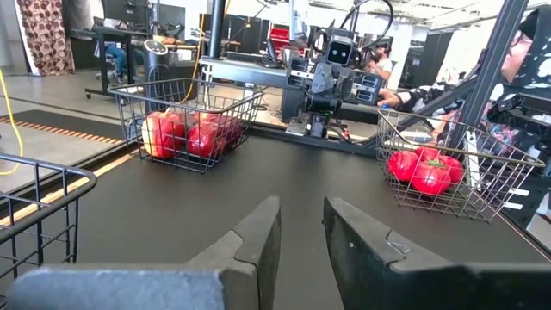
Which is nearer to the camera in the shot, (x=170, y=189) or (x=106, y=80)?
(x=170, y=189)

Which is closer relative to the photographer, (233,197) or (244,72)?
(233,197)

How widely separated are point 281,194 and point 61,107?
3.923m

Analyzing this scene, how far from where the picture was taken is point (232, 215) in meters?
0.400

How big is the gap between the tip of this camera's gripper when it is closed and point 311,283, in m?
0.225

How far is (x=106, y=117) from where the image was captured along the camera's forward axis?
319.4 cm

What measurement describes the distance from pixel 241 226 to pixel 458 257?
41.2 cm

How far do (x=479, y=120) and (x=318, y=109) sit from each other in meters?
0.379

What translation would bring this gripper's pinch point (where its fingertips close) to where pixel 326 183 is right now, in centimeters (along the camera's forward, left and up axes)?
(42.7, -8.4, -3.0)

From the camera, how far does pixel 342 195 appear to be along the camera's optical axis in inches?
19.82

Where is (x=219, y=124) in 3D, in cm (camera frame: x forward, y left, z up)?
(50.9, 10.7, 6.1)

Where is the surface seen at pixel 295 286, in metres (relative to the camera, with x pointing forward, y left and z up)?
(0.295, -0.019, -0.136)

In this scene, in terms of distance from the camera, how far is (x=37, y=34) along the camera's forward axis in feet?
14.093

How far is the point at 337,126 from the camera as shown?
793mm

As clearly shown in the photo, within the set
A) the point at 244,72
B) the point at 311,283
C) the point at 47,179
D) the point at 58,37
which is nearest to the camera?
the point at 311,283

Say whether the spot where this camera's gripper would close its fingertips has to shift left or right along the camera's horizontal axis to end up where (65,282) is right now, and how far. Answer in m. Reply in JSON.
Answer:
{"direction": "left", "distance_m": 0.037}

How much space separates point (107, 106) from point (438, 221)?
407.7 centimetres

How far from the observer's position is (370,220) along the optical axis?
82 mm

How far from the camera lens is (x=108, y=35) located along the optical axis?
3488 millimetres

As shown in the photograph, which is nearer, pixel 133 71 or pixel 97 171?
pixel 97 171

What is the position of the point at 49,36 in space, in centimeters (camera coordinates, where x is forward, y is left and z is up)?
(444.8, 368.2, 195.9)

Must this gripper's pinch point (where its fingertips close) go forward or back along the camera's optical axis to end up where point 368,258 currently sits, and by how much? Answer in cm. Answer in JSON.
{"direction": "back", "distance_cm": 4.3}

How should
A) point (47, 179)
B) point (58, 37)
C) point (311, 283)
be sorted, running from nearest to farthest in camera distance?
point (311, 283) → point (47, 179) → point (58, 37)

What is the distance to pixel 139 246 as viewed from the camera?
12.55 inches

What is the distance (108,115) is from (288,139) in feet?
10.635

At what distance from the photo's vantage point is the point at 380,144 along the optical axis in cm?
71.4

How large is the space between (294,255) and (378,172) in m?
0.357
